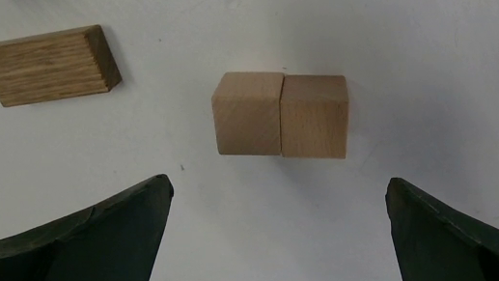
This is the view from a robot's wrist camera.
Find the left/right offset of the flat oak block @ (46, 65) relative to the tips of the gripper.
0.109m to the left, more or less.
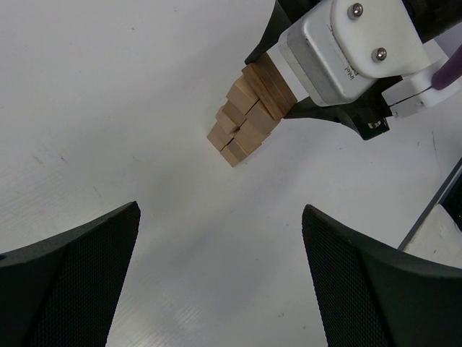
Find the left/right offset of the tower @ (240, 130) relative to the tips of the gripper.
0.016m to the right, more or less.
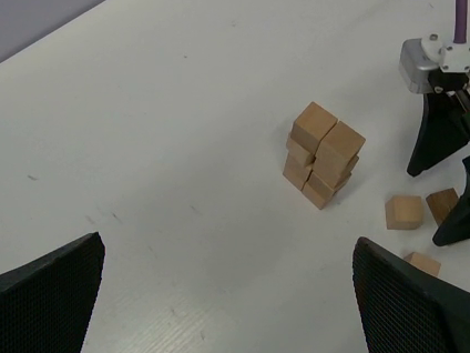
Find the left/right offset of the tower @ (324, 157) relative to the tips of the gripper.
0.079m to the right, more or less.
